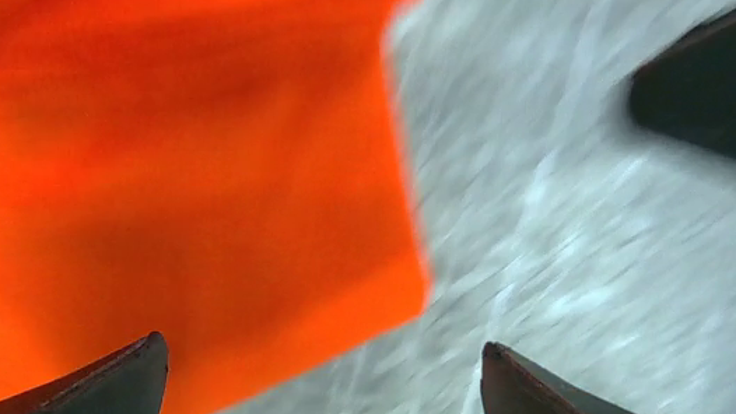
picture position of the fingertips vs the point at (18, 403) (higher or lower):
Higher
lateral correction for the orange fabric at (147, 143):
Left by 2.4 in
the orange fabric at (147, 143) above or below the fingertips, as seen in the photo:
Above
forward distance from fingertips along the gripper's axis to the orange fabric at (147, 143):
2.8 in
